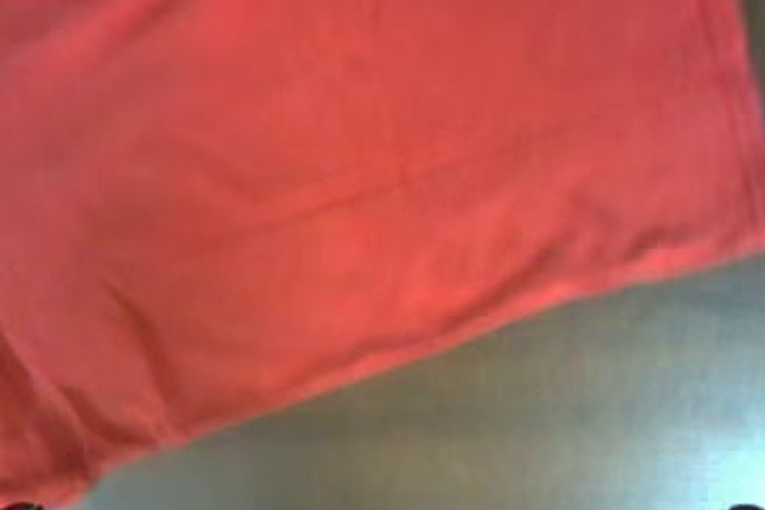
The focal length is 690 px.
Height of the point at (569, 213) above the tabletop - 0 mm
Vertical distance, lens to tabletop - 365 mm
